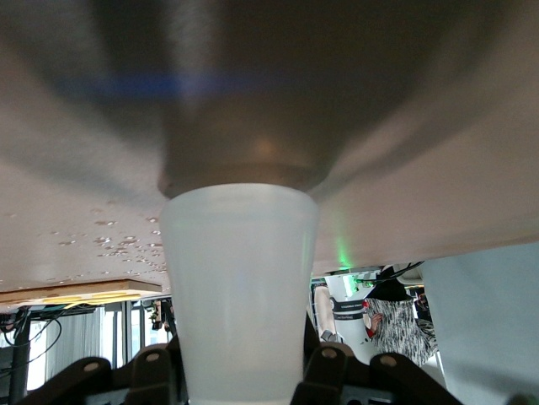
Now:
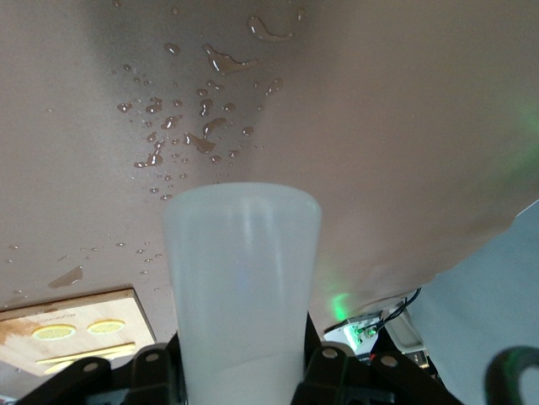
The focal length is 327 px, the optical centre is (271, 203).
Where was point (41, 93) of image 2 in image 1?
out of view
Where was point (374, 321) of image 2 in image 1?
[374, 272]
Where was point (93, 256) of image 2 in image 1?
[81, 278]
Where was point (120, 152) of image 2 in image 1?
[78, 256]
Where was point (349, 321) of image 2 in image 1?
[350, 271]
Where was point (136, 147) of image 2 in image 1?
[95, 254]
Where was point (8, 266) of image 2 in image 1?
out of view
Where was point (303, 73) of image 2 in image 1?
hidden
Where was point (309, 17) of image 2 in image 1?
hidden
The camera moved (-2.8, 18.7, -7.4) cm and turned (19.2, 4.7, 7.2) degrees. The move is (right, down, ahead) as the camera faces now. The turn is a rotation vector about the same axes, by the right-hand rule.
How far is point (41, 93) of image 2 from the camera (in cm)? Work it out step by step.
In image 1: out of view, so can't triangulate
Estimated depth ≈ 22.5 cm
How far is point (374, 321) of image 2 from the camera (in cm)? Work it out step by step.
In image 1: (374, 272)
Lens distortion: small
With the camera's turn undone = (374, 272) rotated by (-19.2, -4.7, -7.2) degrees = (373, 382)
Shift in y = 382 − 321 = 61 px
Pixels from centre = 382 − 203 = 179 px
Depth = (focal length × move down − pixels from centre × move ahead) ÷ shift = (327 × 18.7 − 179 × (-7.4)) ÷ 61 = (6114.9 − (-1324.6)) ÷ 61 = 7439.5 ÷ 61 = 122.0 cm
